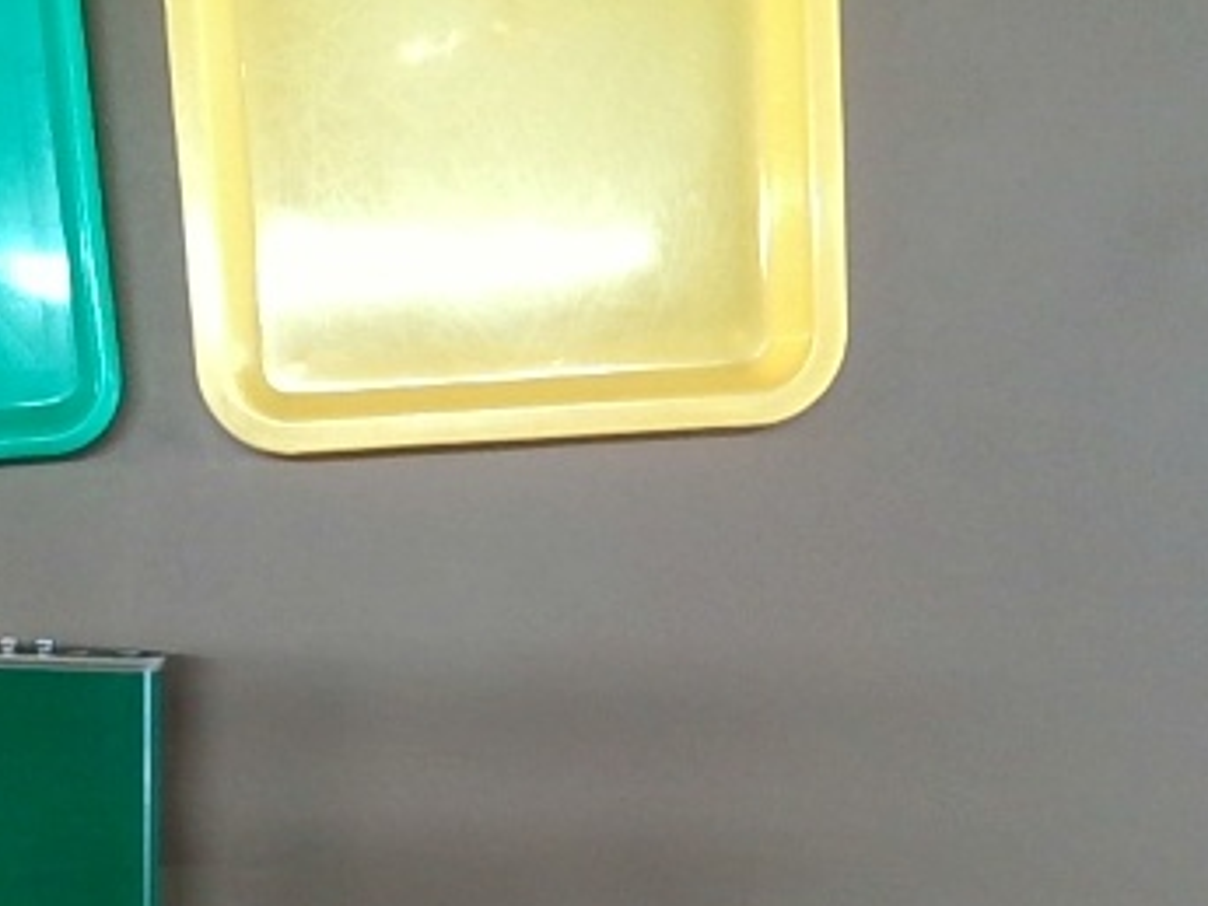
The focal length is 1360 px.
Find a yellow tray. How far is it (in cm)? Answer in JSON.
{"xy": [505, 22], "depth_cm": 55.5}
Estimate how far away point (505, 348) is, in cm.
57.3
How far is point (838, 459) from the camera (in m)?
0.581
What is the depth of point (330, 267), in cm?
56.7
